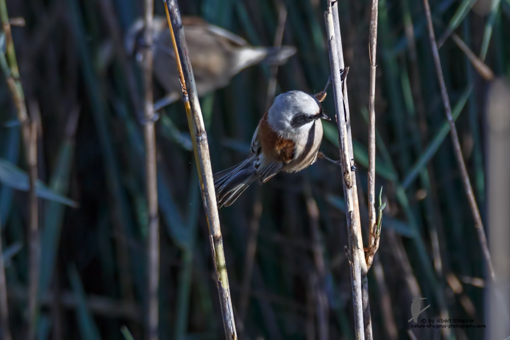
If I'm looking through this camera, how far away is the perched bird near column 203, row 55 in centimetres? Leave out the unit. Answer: 45.5
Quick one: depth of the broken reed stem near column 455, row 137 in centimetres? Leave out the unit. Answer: 29.2
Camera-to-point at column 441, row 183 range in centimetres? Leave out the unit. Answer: 38.2
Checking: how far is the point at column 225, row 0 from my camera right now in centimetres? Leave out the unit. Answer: 38.1
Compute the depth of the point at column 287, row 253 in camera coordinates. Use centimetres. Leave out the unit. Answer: 42.1
